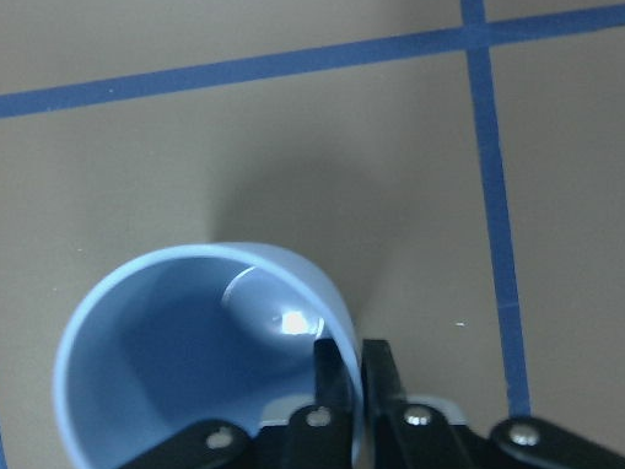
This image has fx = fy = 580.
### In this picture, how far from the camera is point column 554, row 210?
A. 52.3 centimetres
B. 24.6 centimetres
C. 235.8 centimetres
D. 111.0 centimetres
B.

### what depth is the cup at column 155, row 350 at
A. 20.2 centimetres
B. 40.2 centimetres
A.

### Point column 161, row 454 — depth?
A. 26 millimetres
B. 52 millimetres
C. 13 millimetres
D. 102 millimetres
D.

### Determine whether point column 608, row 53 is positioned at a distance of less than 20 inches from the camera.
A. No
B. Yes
B.

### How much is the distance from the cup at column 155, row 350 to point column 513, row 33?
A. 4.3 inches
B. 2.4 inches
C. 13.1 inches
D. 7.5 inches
D.

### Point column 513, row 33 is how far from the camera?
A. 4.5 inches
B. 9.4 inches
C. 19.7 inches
B.

